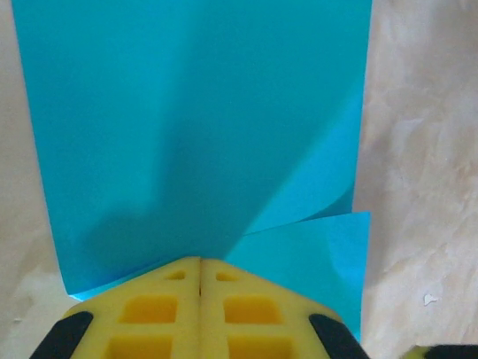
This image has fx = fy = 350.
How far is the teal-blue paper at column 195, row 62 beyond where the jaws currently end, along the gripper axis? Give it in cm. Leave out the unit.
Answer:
1.5
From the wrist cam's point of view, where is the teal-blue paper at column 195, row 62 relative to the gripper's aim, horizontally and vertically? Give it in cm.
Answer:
left: 0.2, up: 5.4
